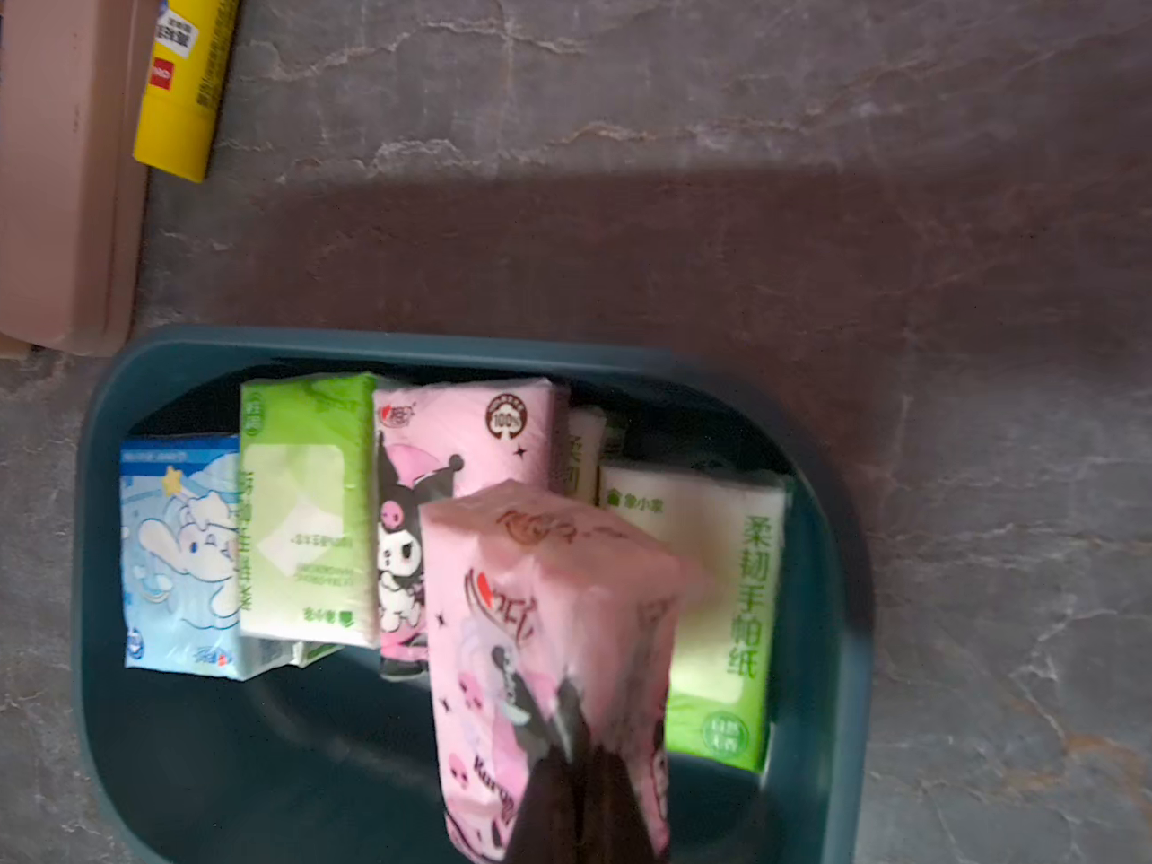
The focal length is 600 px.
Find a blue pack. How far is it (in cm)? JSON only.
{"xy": [176, 474], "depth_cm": 19.4}
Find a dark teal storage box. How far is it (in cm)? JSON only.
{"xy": [266, 784], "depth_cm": 22.6}
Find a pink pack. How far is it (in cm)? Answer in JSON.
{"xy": [559, 593], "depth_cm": 8.9}
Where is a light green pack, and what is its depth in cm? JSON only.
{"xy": [308, 579], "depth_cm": 17.4}
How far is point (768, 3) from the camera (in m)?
0.18
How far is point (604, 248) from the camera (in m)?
0.20
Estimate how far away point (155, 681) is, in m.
0.23
